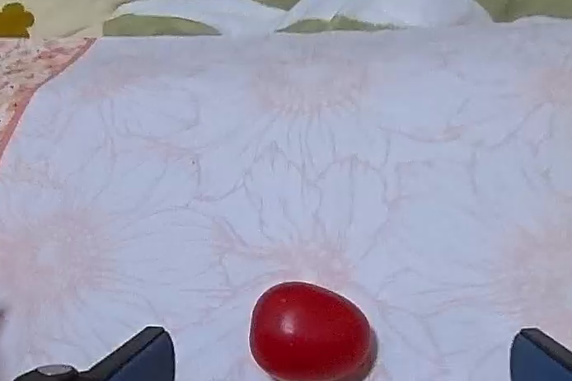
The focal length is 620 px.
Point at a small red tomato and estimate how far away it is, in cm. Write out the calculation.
Location: (311, 334)
Opposite edges: (249, 331), (377, 347)
Apparent size = sqrt((377 - 249)**2 + (347 - 331)**2) = 129 px
True size ~ 3.8 cm
Distance = focal length * true size / apparent size = 620 * 3.8 / 129 = 18.3 cm
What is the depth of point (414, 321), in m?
0.190
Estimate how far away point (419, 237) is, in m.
0.207
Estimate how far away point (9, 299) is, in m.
0.213
